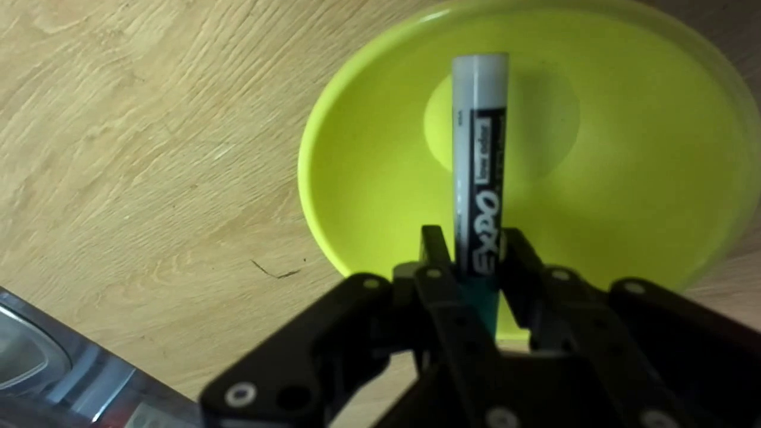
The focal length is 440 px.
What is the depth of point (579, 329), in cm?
9.6
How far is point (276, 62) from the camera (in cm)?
22.6
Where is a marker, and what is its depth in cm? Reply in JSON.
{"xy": [479, 70], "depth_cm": 13.1}
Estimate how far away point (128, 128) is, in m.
0.271
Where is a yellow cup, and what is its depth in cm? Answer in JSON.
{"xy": [632, 182], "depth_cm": 19.0}
